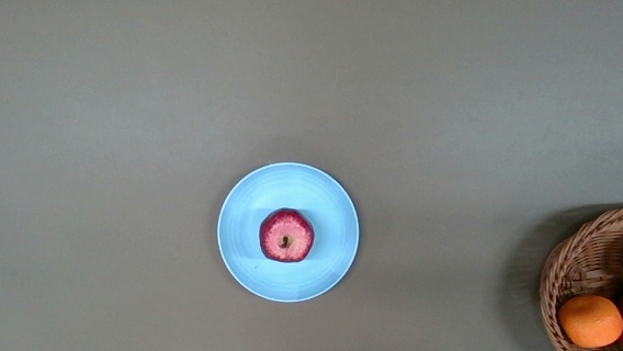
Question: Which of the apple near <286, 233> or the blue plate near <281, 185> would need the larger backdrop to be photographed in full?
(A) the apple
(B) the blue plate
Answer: B

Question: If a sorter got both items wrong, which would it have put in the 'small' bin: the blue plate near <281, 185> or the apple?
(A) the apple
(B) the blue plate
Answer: B

